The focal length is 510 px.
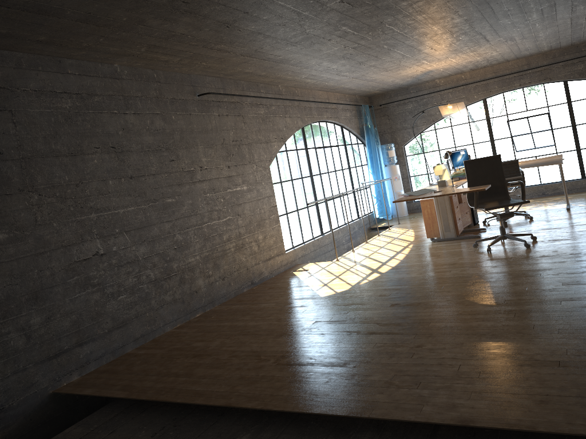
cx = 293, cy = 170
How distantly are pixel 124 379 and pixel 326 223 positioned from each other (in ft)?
99.5

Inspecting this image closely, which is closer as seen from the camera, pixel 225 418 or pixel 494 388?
pixel 494 388

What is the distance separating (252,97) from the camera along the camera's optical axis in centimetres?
634

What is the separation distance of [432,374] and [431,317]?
3.20ft

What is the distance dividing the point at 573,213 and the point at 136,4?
245 inches

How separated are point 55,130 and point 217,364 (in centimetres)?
221

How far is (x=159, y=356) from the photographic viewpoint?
3.98m

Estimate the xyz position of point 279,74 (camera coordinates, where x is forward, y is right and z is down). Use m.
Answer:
(6.46, -0.17, -1.23)

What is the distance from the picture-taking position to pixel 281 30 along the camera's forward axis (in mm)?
4537

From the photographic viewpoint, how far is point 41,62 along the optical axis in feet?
13.1

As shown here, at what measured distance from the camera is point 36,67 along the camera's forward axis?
156 inches

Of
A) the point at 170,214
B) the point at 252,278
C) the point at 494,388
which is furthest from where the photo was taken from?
the point at 252,278

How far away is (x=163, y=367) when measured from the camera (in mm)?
3710

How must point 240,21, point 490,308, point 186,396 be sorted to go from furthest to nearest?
point 240,21 → point 490,308 → point 186,396

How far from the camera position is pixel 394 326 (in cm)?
368

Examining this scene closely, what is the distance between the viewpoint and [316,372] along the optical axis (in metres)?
3.09

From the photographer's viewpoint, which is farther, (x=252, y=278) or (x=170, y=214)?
(x=252, y=278)

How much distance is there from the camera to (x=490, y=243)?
5.51m

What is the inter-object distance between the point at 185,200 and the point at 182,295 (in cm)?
94

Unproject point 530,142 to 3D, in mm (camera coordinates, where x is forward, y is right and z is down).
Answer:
(20694, 9718, -1143)

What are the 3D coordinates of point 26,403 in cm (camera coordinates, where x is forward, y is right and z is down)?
(346, -183, 160)

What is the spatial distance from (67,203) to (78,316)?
34.9 inches

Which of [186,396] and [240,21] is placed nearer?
[186,396]
